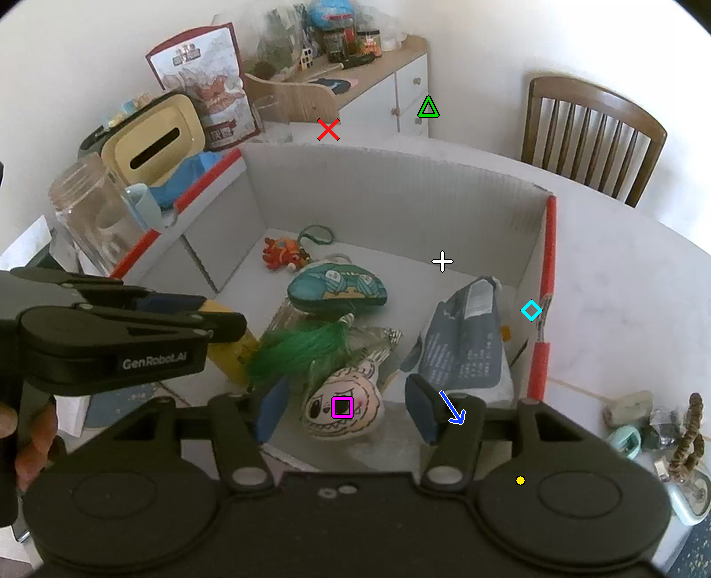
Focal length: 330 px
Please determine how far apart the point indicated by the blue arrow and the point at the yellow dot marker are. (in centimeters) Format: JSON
{"result_cm": 2.7}

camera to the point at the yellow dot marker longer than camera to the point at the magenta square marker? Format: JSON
{"result": false}

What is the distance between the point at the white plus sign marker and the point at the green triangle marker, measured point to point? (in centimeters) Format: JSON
{"result_cm": 95.3}

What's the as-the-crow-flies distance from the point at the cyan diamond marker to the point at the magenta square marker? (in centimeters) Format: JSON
{"result_cm": 12.2}

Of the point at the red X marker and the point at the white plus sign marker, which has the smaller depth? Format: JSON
{"result": "point at the white plus sign marker"}

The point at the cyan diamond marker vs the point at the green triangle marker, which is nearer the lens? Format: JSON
{"result": "point at the cyan diamond marker"}

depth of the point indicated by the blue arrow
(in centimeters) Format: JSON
{"result_cm": 7.7}

